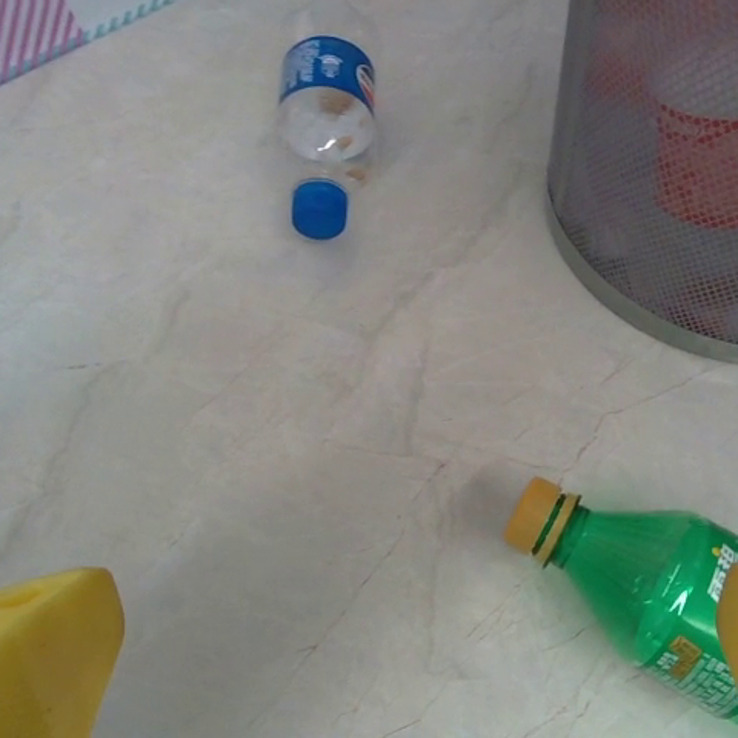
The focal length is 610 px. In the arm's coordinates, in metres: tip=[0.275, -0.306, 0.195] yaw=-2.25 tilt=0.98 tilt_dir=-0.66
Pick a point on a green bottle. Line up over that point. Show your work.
Green bottle: pixel (652, 569)
Where the gripper would land: (426, 675)
Gap right in the image ≈ 0.078 m
Gap up in the image ≈ 0.029 m
Image right, in the arm's axes = (cos(yaw), sin(yaw)) = (cos(-2.25), sin(-2.25)) = (-0.628, -0.778)
Image up, in the arm's axes = (-sin(yaw), cos(yaw)) = (0.778, -0.628)
Move = gap right × image right + gap up × image up = 0.078 × (-0.628, -0.778) + 0.029 × (0.778, -0.628) = (-0.026, -0.079) m
Target = tip + move = (0.275, -0.306) + (-0.026, -0.079) = (0.249, -0.385) m
Length of the move = √((-0.026)² + (-0.079)²) = 0.083 m
Lined up before moving (within 0.02 m)? 0.083 ≥ 0.02, so no
